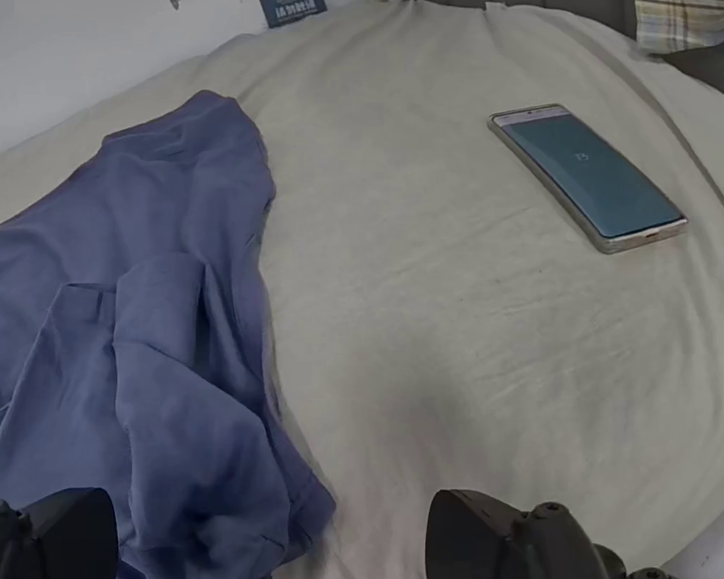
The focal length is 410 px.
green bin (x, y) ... not found
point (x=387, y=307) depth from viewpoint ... 208 millimeters
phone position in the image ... (x=585, y=177)
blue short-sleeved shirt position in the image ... (x=67, y=316)
